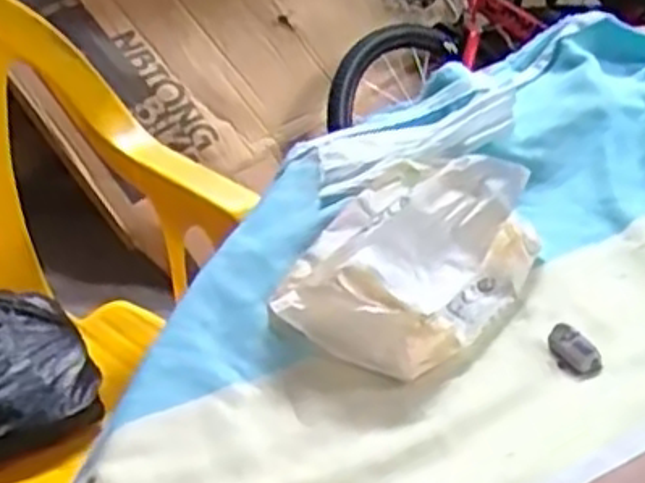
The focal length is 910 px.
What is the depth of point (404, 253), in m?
0.467
